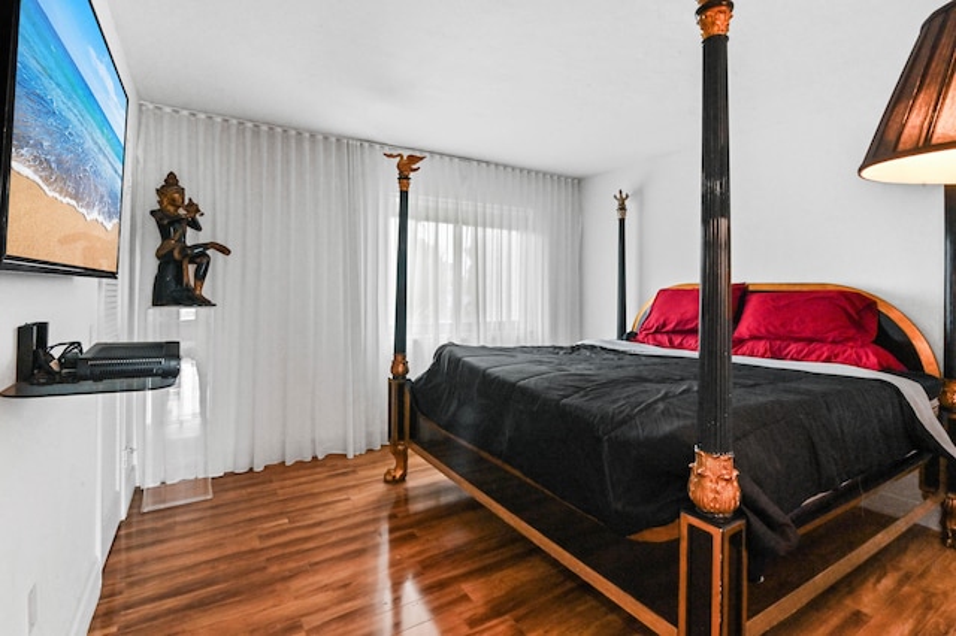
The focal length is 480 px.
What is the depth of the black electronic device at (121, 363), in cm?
132.3
